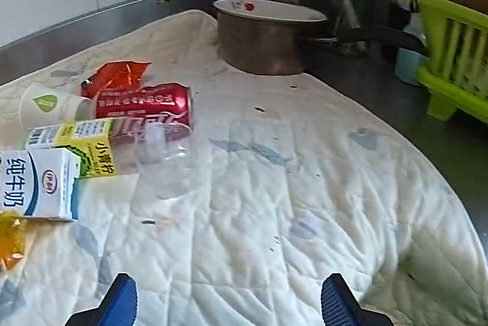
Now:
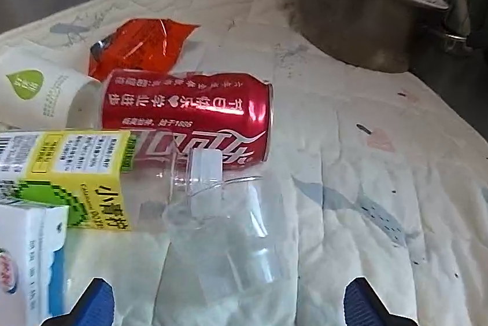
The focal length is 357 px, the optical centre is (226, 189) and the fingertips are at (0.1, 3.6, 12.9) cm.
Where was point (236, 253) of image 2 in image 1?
[175, 176]
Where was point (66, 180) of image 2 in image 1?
[79, 142]
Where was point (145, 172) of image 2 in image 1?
[122, 143]
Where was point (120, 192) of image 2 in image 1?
[109, 147]
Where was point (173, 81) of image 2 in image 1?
[134, 91]
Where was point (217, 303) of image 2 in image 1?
[165, 199]
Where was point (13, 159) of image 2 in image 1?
[47, 137]
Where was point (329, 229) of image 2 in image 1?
[231, 160]
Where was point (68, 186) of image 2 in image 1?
[80, 146]
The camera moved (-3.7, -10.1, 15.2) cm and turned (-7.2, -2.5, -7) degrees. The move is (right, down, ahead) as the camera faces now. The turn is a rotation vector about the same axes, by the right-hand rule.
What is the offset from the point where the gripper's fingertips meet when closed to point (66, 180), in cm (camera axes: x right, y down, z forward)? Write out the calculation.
Match in image 1: (79, 142)
Lens distortion: too large to triangulate
Estimated depth ≈ 17.7 cm
Right of the camera ≈ -8.5 cm
Down from the camera ≈ -0.5 cm
From the fingertips = (right, down, depth) - fingertips = (-8.5, -0.5, 17.7) - (0.1, 3.6, 12.9) = (-8.6, -4.1, 4.8) cm
Between the fingers? no
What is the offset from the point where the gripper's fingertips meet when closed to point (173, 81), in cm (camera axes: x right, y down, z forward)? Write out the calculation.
Match in image 1: (134, 91)
Lens distortion: too large to triangulate
Estimated depth ≈ 21.2 cm
Right of the camera ≈ -3.2 cm
Down from the camera ≈ -6.7 cm
From the fingertips = (right, down, depth) - fingertips = (-3.2, -6.7, 21.2) - (0.1, 3.6, 12.9) = (-3.3, -10.3, 8.3) cm
Between the fingers? no
